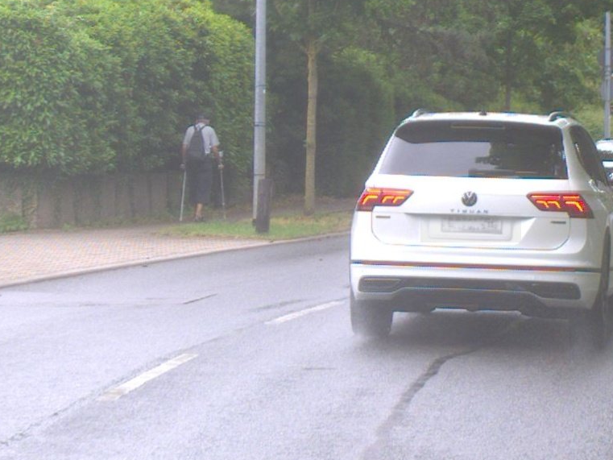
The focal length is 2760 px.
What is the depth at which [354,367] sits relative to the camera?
17381mm

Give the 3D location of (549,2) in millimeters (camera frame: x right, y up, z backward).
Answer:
(5154, 4780, -58439)

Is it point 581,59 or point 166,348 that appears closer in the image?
point 166,348

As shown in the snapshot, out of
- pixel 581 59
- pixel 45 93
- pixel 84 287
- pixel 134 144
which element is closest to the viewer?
pixel 84 287

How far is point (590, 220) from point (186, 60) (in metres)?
23.8

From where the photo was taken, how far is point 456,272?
18.5m

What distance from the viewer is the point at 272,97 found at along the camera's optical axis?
4733 centimetres

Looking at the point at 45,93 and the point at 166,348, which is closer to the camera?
the point at 166,348

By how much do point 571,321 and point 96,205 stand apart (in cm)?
2078

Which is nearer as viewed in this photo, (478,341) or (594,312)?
(594,312)

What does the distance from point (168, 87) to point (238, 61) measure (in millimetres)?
3324

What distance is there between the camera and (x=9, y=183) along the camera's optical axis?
37.7 meters

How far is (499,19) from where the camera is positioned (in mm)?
58808

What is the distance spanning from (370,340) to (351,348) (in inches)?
11.0

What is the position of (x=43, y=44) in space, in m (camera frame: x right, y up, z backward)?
(-3.53, 2.47, -36.97)

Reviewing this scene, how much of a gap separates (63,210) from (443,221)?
19.5 metres

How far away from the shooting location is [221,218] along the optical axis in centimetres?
3928

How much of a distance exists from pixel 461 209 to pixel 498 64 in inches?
1477

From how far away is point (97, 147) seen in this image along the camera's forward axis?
38353 millimetres

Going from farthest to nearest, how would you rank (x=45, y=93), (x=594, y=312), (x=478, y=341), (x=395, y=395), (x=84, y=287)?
(x=45, y=93) → (x=84, y=287) → (x=478, y=341) → (x=594, y=312) → (x=395, y=395)

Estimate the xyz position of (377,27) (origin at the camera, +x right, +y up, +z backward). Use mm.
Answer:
(1237, 3488, -47854)

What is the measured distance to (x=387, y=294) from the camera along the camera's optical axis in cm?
1860

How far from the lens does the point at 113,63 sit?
3826cm
